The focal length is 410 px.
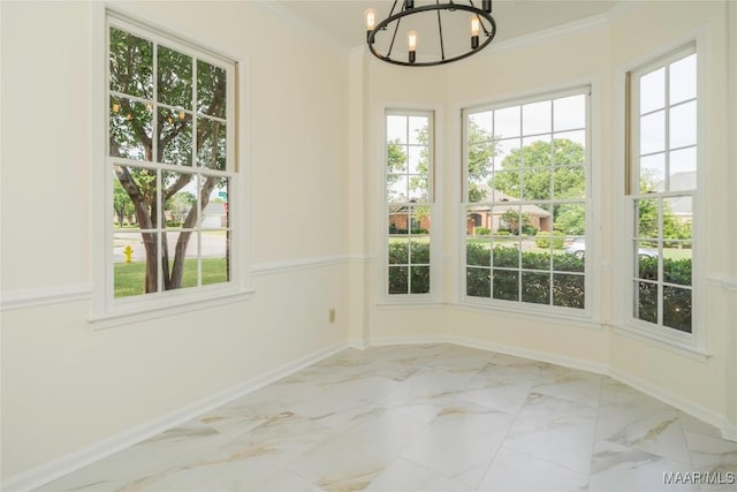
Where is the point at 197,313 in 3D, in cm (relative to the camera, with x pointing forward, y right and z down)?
(284, -118, 47)

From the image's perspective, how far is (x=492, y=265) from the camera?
4.29 metres

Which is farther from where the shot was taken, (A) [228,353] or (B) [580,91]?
(B) [580,91]

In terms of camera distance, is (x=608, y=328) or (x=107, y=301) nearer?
(x=107, y=301)

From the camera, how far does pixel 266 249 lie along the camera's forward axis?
3.37 meters

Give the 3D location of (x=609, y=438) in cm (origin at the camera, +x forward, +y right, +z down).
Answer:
(250, 146, 117)

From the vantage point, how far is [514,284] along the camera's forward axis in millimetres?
4176

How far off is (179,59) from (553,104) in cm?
325

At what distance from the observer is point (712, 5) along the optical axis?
265 cm

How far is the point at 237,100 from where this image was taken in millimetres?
3127

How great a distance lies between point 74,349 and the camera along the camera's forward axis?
2.18 metres

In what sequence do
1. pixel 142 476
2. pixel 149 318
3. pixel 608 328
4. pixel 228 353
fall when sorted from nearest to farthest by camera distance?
pixel 142 476 < pixel 149 318 < pixel 228 353 < pixel 608 328

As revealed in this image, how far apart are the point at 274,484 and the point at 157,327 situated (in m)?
1.21

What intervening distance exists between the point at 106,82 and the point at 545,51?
3.63 m

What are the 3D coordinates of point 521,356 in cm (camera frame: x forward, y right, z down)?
(407, 151, 109)

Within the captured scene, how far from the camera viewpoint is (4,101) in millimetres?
1916

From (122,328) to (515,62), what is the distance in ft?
13.2

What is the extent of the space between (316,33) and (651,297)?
12.0ft

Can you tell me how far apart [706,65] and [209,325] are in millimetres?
3793

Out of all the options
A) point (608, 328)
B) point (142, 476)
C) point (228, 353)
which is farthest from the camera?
point (608, 328)

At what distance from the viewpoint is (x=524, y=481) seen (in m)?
2.09

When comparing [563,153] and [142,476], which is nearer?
[142,476]

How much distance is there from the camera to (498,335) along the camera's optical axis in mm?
4250
